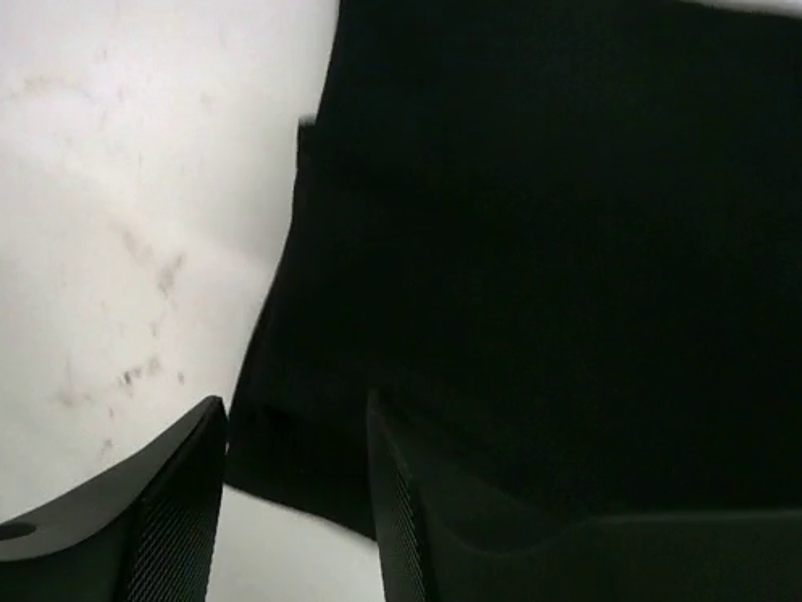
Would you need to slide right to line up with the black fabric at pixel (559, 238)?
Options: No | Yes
Yes

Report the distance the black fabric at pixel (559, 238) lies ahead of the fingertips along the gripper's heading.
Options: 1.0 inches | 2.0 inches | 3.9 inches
2.0 inches

